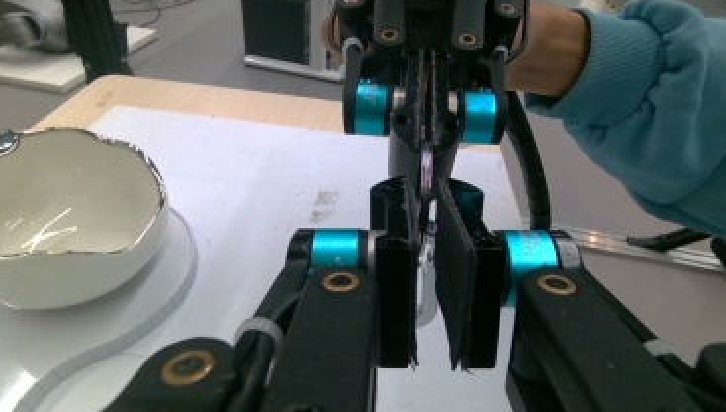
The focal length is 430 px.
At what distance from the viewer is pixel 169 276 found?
13.54 inches

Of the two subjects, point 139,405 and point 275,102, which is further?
point 275,102

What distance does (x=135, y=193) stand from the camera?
1.161 feet

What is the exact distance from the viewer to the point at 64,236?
33.9cm

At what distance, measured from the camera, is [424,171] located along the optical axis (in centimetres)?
11.3

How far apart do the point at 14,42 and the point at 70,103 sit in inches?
64.02

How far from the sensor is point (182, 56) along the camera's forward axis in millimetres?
2081

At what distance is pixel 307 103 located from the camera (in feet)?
2.100

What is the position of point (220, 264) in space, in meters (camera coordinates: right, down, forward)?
(-0.122, 0.050, 0.375)

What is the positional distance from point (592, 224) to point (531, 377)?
154.4 cm

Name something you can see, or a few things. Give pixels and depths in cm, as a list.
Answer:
- white bowl (54, 216): 33.7 cm

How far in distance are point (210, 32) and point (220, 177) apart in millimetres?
2195

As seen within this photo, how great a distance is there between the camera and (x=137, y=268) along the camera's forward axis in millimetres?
310

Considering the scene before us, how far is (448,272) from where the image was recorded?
8.9 cm

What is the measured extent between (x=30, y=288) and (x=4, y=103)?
181.5cm

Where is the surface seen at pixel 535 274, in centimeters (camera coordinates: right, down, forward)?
(2.9, 1.2, 7.2)

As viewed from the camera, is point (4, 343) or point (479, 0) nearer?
point (479, 0)

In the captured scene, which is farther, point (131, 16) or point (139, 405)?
point (131, 16)
